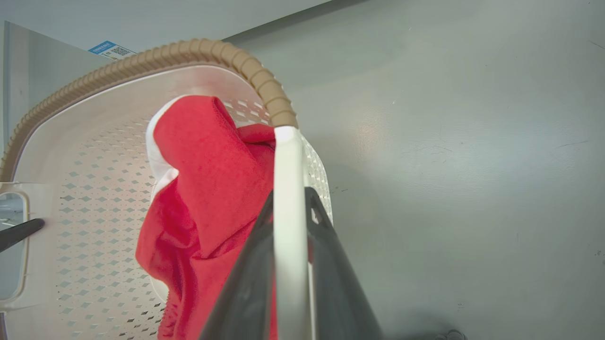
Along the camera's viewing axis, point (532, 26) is 30.1 centimetres out.
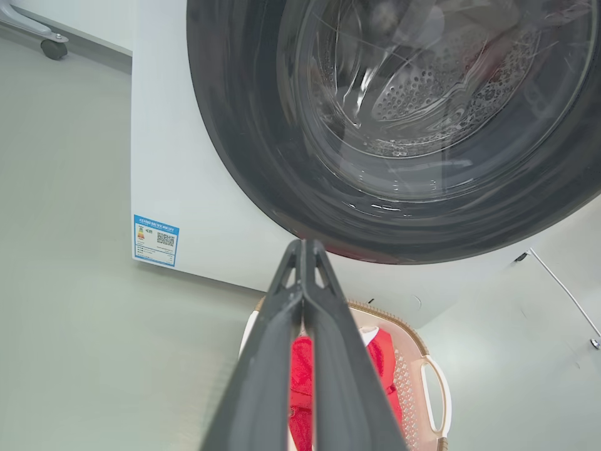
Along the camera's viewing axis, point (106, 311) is 47.0 centimetres out.
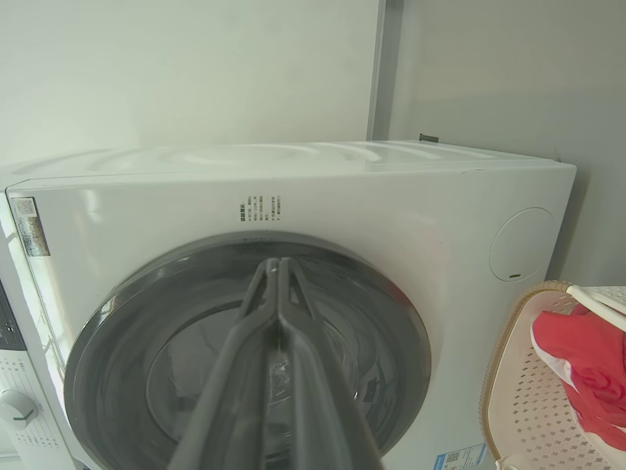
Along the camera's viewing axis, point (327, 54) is 93.8 centimetres out.
